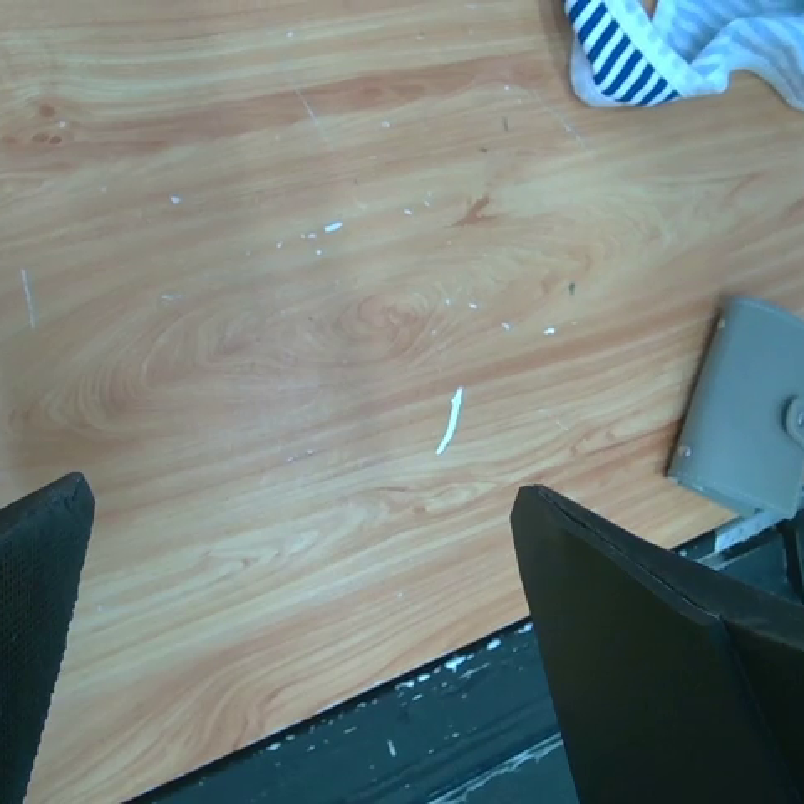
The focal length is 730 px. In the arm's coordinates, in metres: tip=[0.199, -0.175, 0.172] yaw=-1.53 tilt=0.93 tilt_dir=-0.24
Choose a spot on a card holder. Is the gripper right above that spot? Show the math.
Card holder: at (774, 359)
Spot straight below the gripper: (172, 454)
Gap right in the image ≈ 0.317 m
Gap up in the image ≈ 0.053 m
Image right, in the arm's axes = (cos(yaw), sin(yaw)) = (cos(-1.53), sin(-1.53)) = (0.041, -0.999)
Image up, in the arm's axes = (-sin(yaw), cos(yaw)) = (0.999, 0.041)
Move = gap right × image right + gap up × image up = 0.317 × (0.041, -0.999) + 0.053 × (0.999, 0.041) = (0.066, -0.315) m
Target = tip + move = (0.199, -0.175) + (0.066, -0.315) = (0.265, -0.490) m
Distance to move = √(0.066² + (-0.315)²) = 0.322 m
Lined up (within 0.02 m)? 0.322 ≥ 0.02, so no
